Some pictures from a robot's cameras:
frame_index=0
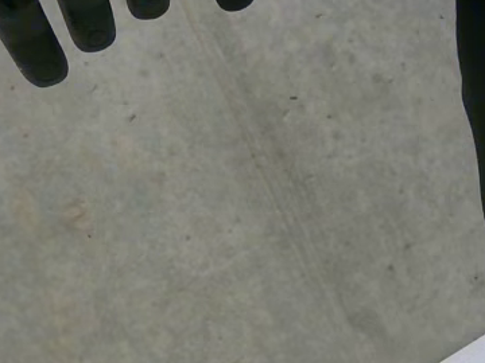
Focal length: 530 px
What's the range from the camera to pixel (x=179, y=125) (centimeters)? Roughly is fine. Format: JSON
{"answer_cm": 70}
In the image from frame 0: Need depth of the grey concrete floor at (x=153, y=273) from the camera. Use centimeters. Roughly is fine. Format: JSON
{"answer_cm": 68}
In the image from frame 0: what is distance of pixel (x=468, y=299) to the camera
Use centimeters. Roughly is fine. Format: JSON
{"answer_cm": 76}
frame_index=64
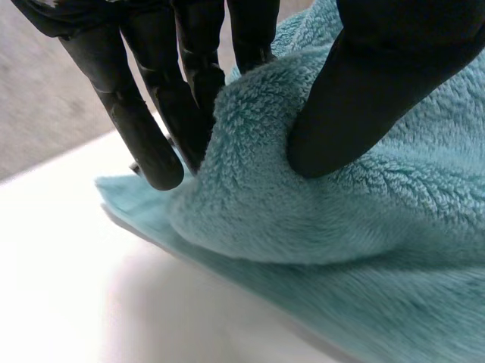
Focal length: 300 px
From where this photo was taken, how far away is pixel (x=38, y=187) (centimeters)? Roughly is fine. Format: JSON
{"answer_cm": 48}
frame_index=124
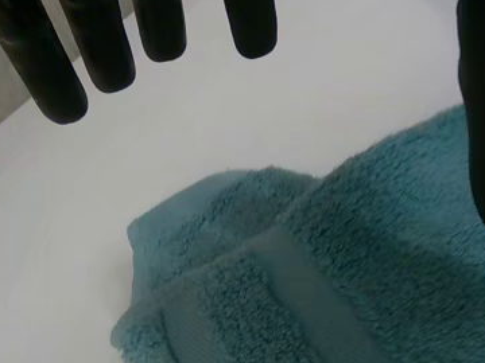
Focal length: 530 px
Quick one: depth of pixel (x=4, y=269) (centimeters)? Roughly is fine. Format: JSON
{"answer_cm": 44}
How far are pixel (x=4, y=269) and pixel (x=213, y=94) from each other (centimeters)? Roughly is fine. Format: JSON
{"answer_cm": 24}
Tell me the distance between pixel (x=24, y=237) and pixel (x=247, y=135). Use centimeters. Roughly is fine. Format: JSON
{"answer_cm": 21}
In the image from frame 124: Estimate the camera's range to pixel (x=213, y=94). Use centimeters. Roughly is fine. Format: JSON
{"answer_cm": 50}
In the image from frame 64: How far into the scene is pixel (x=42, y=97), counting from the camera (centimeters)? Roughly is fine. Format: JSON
{"answer_cm": 54}
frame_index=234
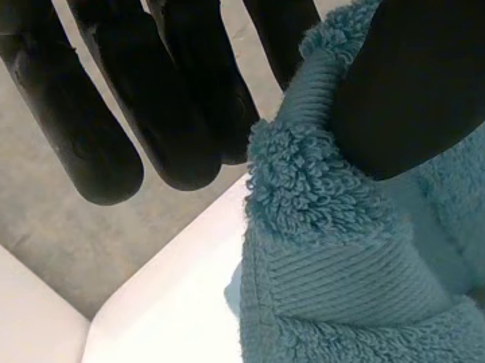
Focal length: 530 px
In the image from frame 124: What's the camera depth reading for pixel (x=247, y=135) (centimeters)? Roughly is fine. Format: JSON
{"answer_cm": 45}
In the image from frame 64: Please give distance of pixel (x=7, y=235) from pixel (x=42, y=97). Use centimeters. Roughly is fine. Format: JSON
{"answer_cm": 29}
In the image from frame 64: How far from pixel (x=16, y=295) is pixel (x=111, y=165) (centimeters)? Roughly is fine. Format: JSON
{"answer_cm": 26}
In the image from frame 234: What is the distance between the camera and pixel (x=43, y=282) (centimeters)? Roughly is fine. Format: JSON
{"answer_cm": 69}
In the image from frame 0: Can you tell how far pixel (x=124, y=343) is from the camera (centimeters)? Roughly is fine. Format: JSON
{"answer_cm": 66}
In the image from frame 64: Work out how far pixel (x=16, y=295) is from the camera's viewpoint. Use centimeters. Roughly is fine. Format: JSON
{"answer_cm": 30}
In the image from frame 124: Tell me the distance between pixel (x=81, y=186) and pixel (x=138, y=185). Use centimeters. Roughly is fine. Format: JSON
{"answer_cm": 6}
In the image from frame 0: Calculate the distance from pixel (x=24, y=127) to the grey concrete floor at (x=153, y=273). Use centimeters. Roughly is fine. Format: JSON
{"answer_cm": 24}
